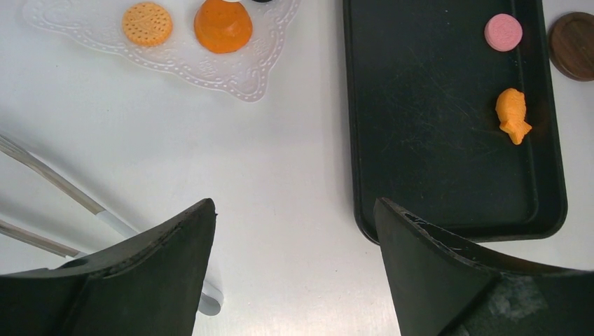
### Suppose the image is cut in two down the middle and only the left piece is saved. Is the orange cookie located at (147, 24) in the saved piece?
yes

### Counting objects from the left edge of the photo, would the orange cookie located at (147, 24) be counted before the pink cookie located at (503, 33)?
yes

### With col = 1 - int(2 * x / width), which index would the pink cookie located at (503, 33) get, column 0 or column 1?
column 0

